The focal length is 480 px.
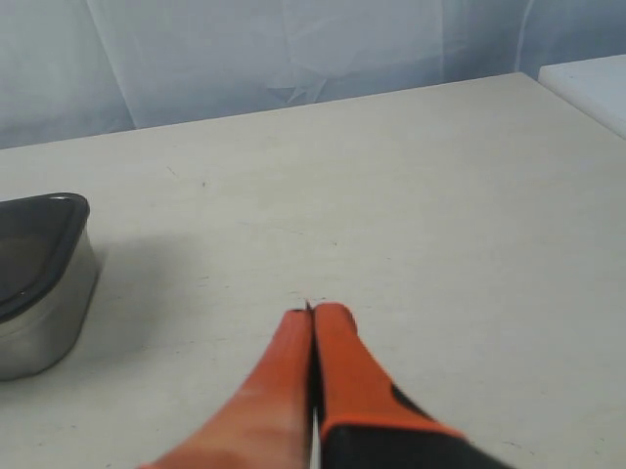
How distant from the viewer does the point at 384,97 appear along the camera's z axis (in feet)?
2.190

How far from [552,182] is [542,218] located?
6.1 centimetres

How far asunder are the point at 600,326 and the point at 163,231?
14.37 inches

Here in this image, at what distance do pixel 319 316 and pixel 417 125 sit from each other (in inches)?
20.05

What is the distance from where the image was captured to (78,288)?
36.0 centimetres

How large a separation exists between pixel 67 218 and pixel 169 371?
140 millimetres

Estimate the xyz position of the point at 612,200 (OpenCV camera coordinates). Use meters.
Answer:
(0.264, -0.012, 0.428)

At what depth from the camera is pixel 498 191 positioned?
1.503ft

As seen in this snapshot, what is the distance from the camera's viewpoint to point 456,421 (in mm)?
279

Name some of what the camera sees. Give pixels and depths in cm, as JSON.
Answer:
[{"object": "lid", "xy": [34, 245], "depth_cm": 33.9}, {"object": "lunch box", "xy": [40, 312], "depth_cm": 30.8}]

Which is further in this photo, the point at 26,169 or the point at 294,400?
the point at 26,169

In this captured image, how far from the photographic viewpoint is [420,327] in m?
0.335

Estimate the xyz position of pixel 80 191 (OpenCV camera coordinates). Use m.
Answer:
(-0.258, -0.026, 0.542)

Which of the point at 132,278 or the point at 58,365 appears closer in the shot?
the point at 58,365

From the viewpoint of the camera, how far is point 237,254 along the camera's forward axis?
0.421 metres

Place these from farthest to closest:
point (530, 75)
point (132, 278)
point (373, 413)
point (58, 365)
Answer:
point (530, 75)
point (132, 278)
point (58, 365)
point (373, 413)

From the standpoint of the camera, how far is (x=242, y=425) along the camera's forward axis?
0.070 meters

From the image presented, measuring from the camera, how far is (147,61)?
2.187ft
